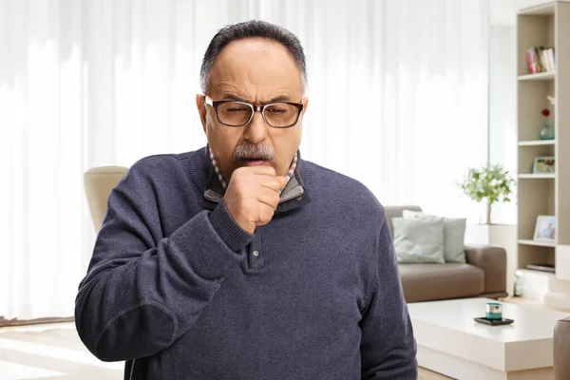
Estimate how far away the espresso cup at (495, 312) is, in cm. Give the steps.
Edges: (494, 302), (494, 320)
True size ≈ 9.5 cm
Apparent size = 320 - 302 = 18 px
Focal length ≈ 720 px
Depth = focal length × true size / apparent size = 720 × 9.5 / 18 = 380.0 cm
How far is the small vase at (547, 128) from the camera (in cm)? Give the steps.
Edges: (546, 117), (546, 140)
True size ≈ 19.6 cm
Apparent size = 140 - 117 = 23 px
Depth = focal length × true size / apparent size = 720 × 19.6 / 23 = 613.6 cm
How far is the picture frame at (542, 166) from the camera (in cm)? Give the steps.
Edges: (533, 164), (554, 164)
True size ≈ 19.4 cm
Apparent size = 554 - 533 = 21 px
Depth = focal length × true size / apparent size = 720 × 19.4 / 21 = 665.1 cm
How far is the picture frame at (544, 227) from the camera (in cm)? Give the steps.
Edges: (544, 215), (544, 242)
True size ≈ 23.9 cm
Apparent size = 242 - 215 = 27 px
Depth = focal length × true size / apparent size = 720 × 23.9 / 27 = 637.3 cm
